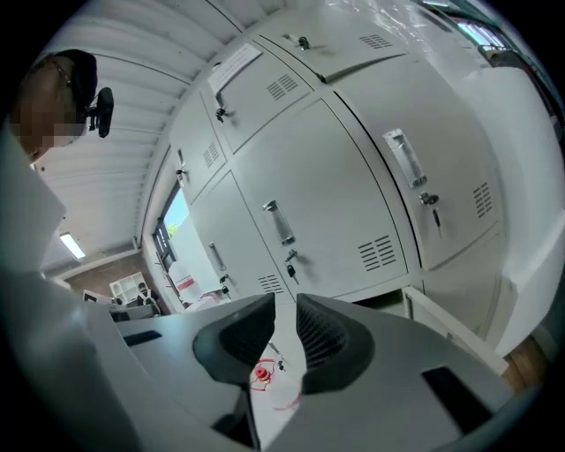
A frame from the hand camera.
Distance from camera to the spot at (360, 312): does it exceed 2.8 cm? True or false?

true

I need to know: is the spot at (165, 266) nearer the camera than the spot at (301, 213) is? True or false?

false

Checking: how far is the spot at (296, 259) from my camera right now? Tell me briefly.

Looks like 33.6 cm.

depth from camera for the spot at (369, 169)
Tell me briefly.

22.8 cm from the camera.

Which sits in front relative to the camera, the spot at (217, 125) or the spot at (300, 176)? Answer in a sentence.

The nearer one is the spot at (300, 176).

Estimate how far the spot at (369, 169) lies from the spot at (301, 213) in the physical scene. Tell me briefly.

17.5 cm or so.

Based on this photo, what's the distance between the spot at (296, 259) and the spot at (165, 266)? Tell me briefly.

About 420.3 cm apart.

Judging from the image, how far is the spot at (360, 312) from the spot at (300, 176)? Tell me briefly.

Looks like 28.0 cm.

